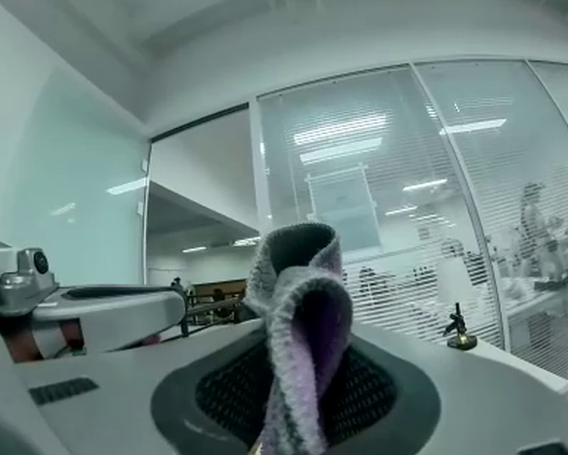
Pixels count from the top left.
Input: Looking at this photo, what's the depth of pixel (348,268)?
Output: I'd estimate 1056 mm.
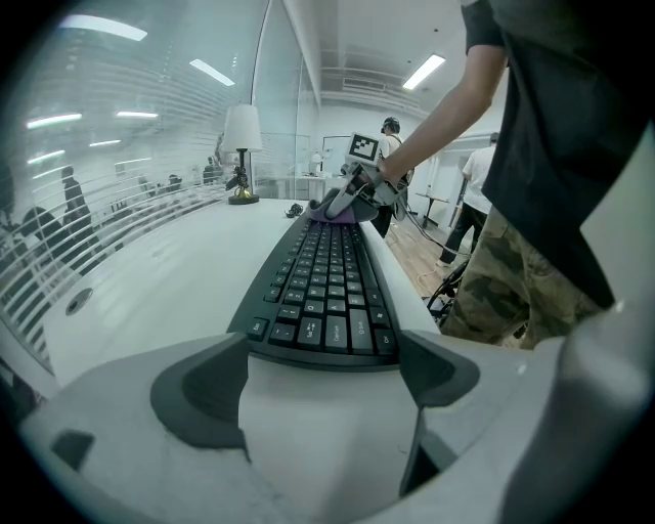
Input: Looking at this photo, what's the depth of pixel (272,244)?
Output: I'd estimate 283 mm.
